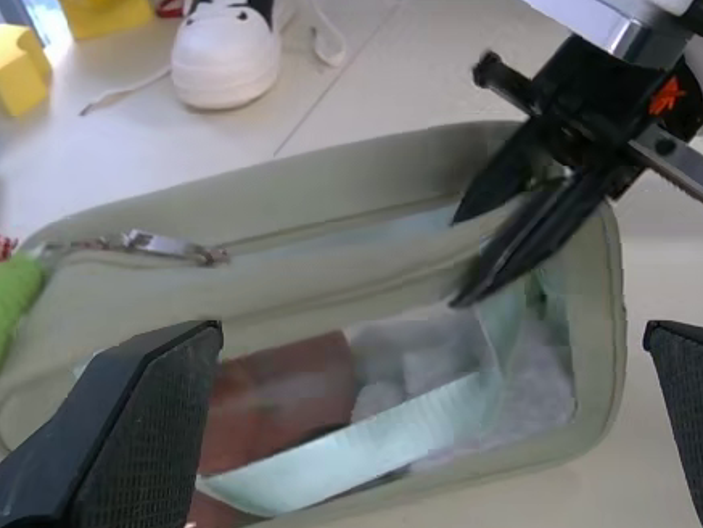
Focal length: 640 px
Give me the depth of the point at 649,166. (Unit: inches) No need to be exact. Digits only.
8
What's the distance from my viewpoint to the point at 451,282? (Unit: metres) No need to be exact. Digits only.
0.21
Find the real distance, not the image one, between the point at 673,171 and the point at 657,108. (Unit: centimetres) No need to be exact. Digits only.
3
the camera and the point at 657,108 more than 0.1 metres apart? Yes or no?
Yes
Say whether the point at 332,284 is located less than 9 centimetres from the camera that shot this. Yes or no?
No
